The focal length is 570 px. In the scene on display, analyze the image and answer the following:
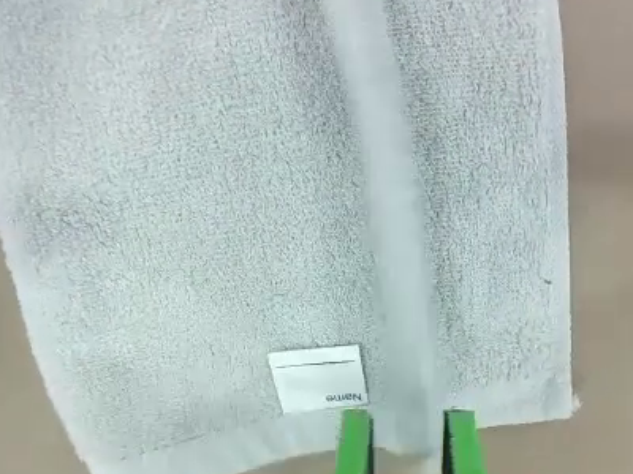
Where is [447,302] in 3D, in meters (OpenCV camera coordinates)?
(0.043, 0.022, 0.186)

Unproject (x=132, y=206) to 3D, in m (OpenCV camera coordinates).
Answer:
(-0.063, -0.011, 0.189)

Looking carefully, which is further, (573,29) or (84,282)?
(84,282)

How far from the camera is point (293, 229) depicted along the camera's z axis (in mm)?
185

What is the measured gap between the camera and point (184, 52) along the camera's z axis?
0.570 ft

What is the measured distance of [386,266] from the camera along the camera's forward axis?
7.29 inches

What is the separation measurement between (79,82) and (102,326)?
0.087m

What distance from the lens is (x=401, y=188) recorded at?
0.178 m

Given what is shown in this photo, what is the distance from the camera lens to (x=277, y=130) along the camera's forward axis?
0.582 ft

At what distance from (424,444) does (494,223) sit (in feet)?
0.285

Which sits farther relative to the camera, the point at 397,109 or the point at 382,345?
the point at 382,345

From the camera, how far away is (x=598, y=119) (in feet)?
0.540

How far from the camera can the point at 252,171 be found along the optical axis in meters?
0.182

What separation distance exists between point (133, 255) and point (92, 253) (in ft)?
0.054

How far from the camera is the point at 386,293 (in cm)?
18.8

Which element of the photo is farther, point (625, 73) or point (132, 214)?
point (132, 214)

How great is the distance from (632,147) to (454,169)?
2.35 inches

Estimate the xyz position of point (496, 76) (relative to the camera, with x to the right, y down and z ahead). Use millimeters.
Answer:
(53, -50, 166)

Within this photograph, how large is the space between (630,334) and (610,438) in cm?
4.6

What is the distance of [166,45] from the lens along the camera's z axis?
6.83 inches

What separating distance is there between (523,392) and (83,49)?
0.194m
